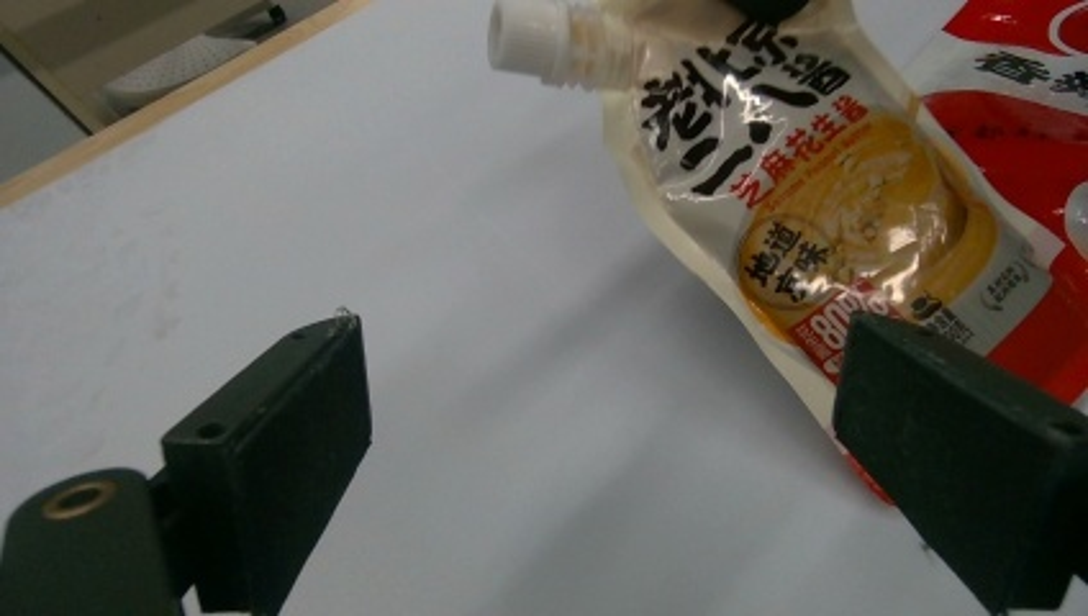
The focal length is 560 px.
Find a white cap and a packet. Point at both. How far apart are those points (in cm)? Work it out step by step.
White cap: pixel (529, 44), depth ~ 13.6 cm
Packet: pixel (814, 204), depth ~ 14.1 cm
Gap across the image ~ 8.2 cm
Depth gap = 14.1 - 13.6 = 0.5 cm
Total distance = sqrt(gap across the image**2 + depth gap**2) = sqrt(8.2**2 + 0.5**2) = 8.2 cm
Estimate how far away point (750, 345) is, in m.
0.179
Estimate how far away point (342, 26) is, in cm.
38.1
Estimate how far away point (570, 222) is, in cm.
22.8
